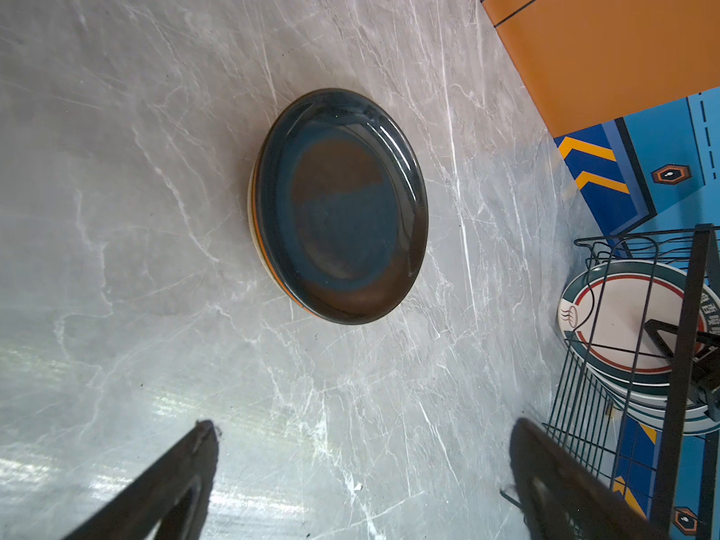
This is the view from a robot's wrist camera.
Along the tool axis, the black plate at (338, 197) sits beyond the tool tip by 15.6 cm.
Aiming the tool tip at the black plate without moving forward requires 1.7 cm to the left and 3.0 cm up.
